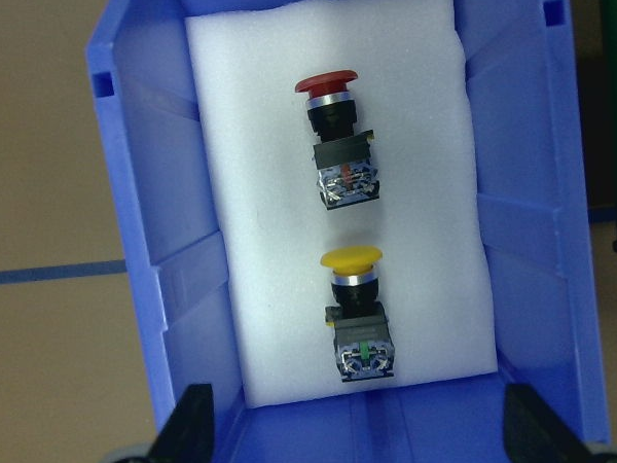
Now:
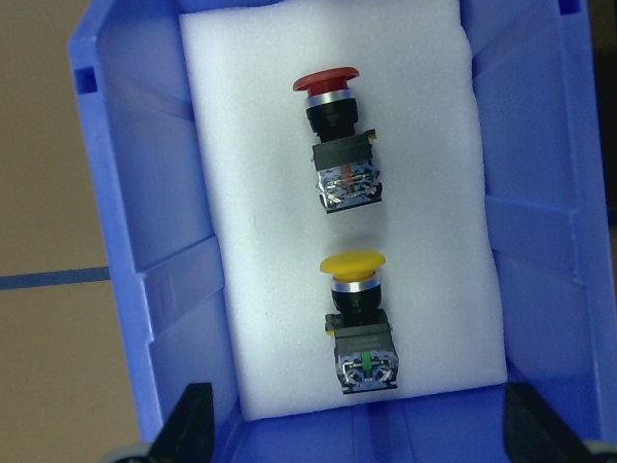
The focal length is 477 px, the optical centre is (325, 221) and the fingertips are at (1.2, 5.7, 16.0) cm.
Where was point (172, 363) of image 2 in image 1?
[183, 352]
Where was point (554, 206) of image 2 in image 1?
[540, 204]
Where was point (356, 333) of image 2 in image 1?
[355, 324]
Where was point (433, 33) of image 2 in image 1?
[428, 37]
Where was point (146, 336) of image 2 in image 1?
[161, 326]
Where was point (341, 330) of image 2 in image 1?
[341, 322]
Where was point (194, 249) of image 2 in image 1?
[202, 244]
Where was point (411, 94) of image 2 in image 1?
[407, 95]
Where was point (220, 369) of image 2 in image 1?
[226, 359]
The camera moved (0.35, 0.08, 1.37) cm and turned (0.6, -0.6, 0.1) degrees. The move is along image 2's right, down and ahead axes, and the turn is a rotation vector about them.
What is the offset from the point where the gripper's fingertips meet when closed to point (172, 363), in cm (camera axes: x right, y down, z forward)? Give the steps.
Match in image 1: (183, 352)
Lens distortion: small, but the point shifts too little to triangulate reliably
Depth ≈ 21.8 cm
Right of the camera = (x - centre x) × depth / focal length = (172 - 325) × 21.8 / 477 = -7.0 cm
Down from the camera = (y - centre y) × depth / focal length = (363 - 221) × 21.8 / 477 = 6.5 cm
From the fingertips = (right, down, depth) - fingertips = (-7.0, 6.5, 21.8) - (1.2, 5.7, 16.0) = (-8.2, 0.8, 5.8) cm
Between the fingers? no
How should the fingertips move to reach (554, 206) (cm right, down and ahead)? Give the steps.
Match in image 1: (540, 204)
Lens distortion: small
Without the rotation = (540, 204) rotated by (-0.6, 0.6, -0.1) degrees = (546, 209)
Disparity in x = 546 - 554 = -8 px, too small to triangulate
Depth ≈ 20.4 cm
Right of the camera = (x - centre x) × depth / focal length = (554 - 325) × 20.4 / 477 = 9.8 cm
Down from the camera = (y - centre y) × depth / focal length = (206 - 221) × 20.4 / 477 = -0.6 cm
From the fingertips = (right, down, depth) - fingertips = (9.8, -0.6, 20.4) - (1.2, 5.7, 16.0) = (8.6, -6.3, 4.4) cm
Between the fingers? no
